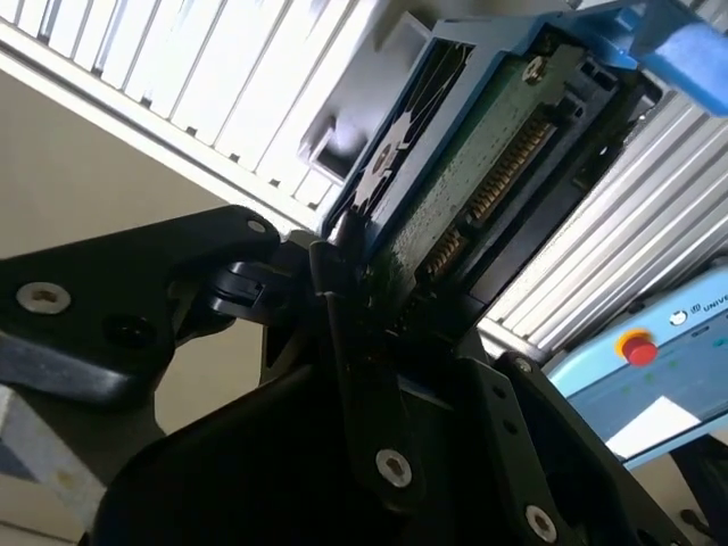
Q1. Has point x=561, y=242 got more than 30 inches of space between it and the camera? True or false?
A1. false

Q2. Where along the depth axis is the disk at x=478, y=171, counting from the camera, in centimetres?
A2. roughly 10.1 centimetres

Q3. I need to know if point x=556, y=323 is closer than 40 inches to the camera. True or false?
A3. true

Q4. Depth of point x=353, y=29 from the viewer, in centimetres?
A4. roughly 34.4 centimetres

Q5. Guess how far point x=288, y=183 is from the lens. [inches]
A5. roughly 16.0 inches

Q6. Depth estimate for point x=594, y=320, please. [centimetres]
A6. roughly 48.6 centimetres

